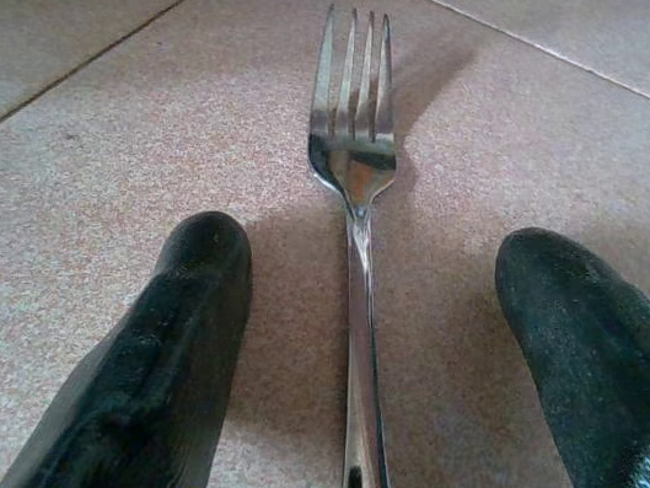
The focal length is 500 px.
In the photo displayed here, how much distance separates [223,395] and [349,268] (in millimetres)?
41

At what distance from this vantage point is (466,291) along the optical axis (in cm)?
11.6

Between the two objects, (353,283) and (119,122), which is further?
(119,122)

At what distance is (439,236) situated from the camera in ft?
0.410

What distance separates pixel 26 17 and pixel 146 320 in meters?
0.128

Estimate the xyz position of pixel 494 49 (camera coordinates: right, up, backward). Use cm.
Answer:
(6.0, 6.9, -17.1)

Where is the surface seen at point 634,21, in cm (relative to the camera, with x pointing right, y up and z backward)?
(12.7, 9.1, -19.4)

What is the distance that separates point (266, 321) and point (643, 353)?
0.069 meters

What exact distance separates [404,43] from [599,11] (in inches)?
3.67

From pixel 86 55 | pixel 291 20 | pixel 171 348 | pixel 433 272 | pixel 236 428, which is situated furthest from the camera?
pixel 291 20

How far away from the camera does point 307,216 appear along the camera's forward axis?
12.3 cm

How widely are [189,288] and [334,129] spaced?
73 mm

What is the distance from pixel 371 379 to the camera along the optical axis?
0.097 meters

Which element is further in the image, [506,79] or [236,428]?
[506,79]

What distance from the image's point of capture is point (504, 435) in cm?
9.8

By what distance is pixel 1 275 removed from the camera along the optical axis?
10.7 centimetres

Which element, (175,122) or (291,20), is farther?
(291,20)

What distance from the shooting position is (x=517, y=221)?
131 mm

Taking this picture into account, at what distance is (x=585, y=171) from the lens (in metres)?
0.144

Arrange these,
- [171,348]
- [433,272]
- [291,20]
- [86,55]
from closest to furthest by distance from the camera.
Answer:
[171,348] < [433,272] < [86,55] < [291,20]

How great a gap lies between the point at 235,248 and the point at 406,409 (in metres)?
0.046

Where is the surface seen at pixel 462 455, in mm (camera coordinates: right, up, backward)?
(26, -41, -95)

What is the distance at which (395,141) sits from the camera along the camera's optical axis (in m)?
0.140
